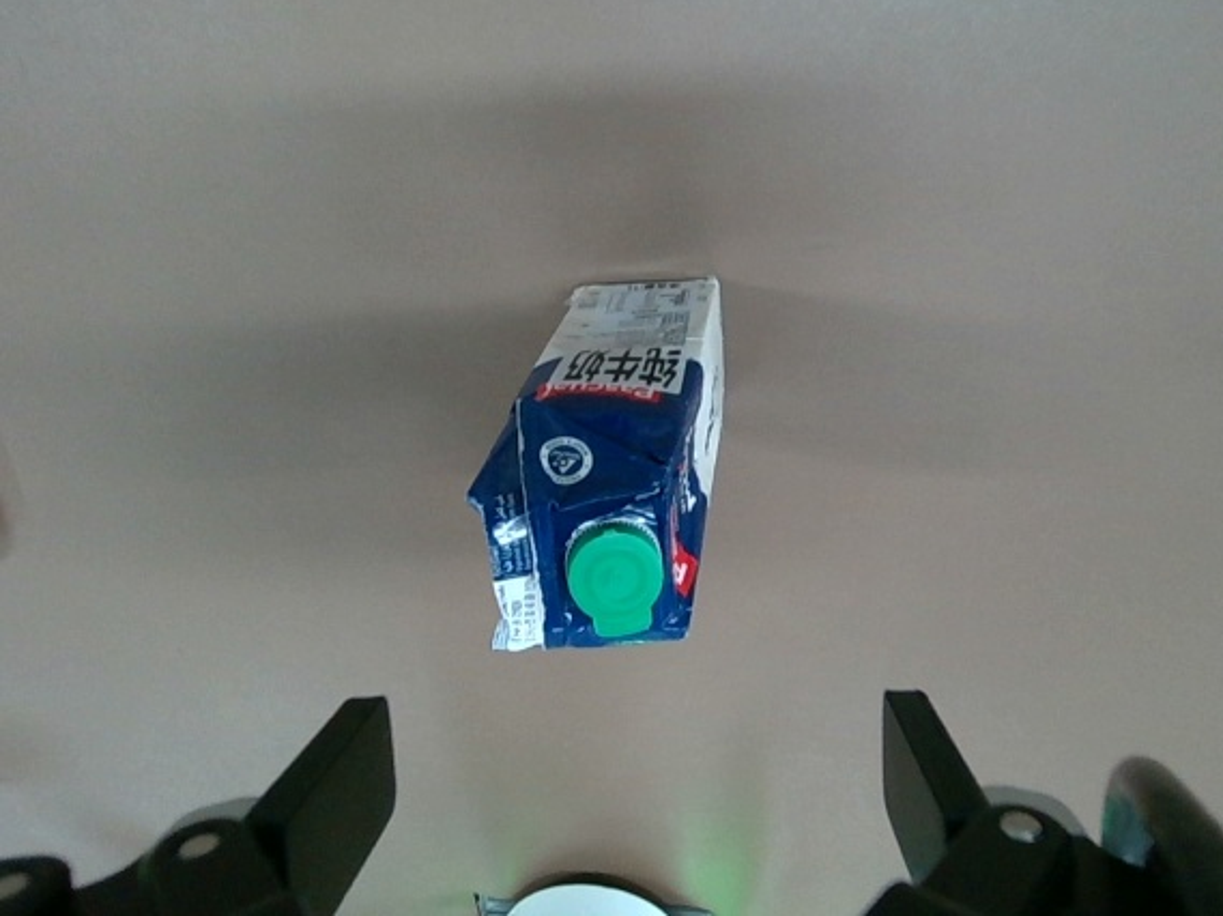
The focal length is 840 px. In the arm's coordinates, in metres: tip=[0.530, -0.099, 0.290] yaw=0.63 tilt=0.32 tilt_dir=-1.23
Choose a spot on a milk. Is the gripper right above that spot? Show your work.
Milk: pixel (611, 495)
Where the gripper would land: (701, 374)
Offset right in the picture ≈ -0.024 m
Offset up in the picture ≈ -0.012 m
Picture right, in the arm's axes = (cos(yaw), sin(yaw)) = (cos(0.63), sin(0.63)) = (0.808, 0.589)
Picture up, in the arm's axes = (-sin(yaw), cos(yaw)) = (-0.589, 0.808)
Move = offset right × picture right + offset up × picture up = -0.024 × (0.808, 0.589) + (-0.012) × (-0.589, 0.808) = (-0.012, -0.024) m
Goal = tip + move = (0.530, -0.099) + (-0.012, -0.024) = (0.518, -0.123) m
Distance to move = √((-0.012)² + (-0.024)²) = 0.027 m
Lined up (within 0.02 m)? 0.027 ≥ 0.02, so no
